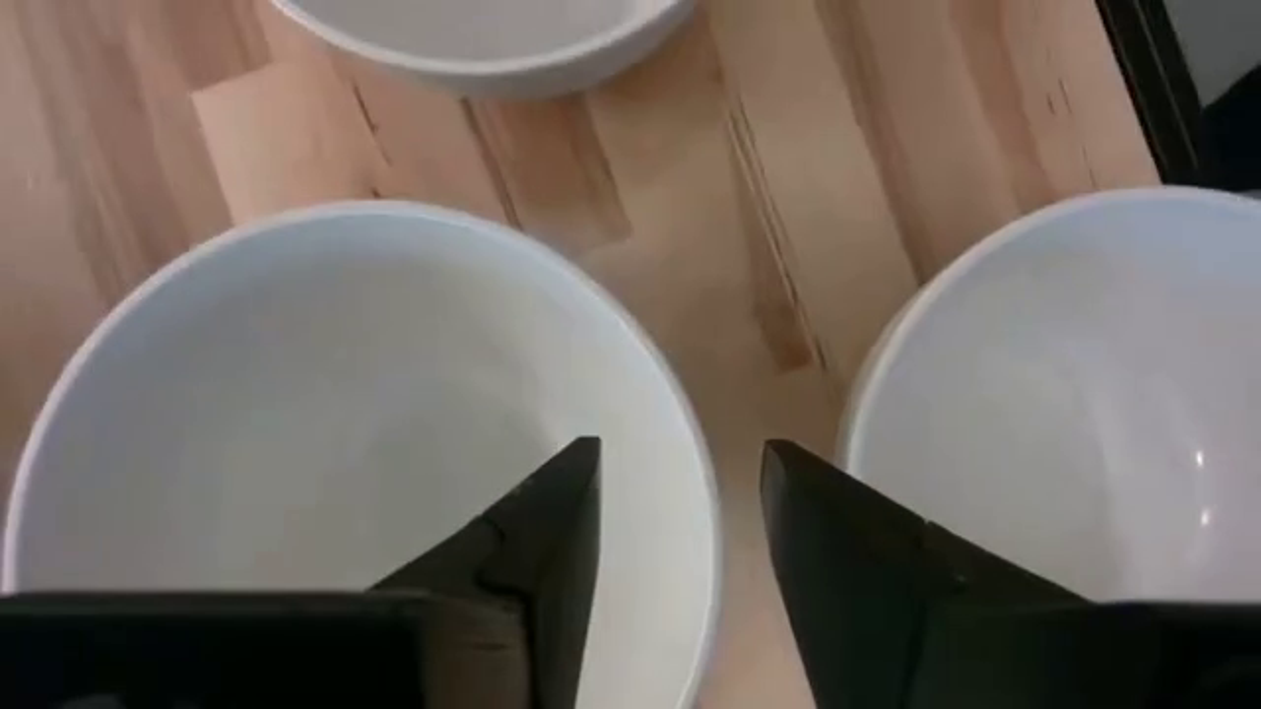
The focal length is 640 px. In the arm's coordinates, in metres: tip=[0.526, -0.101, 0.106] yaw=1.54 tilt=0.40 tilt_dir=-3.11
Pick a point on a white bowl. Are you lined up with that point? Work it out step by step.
White bowl: pixel (1057, 402)
Where the gripper would land: (683, 449)
Gap right in the picture ≈ 0.122 m
Gap up in the picture ≈ 0.010 m
Picture right, in the arm's axes = (cos(yaw), sin(yaw)) = (cos(1.54), sin(1.54)) = (0.031, 1.000)
Picture up, in the arm's axes = (-sin(yaw), cos(yaw)) = (-1.000, 0.031)
Move = gap right × picture right + gap up × picture up = 0.122 × (0.031, 1.000) + 0.010 × (-1.000, 0.031) = (-0.006, 0.122) m
New position = tip + move = (0.526, -0.101) + (-0.006, 0.122) = (0.520, 0.021) m
Distance to move = √((-0.006)² + 0.122²) = 0.122 m
Lined up (within 0.02 m)? 0.122 ≥ 0.02, so no
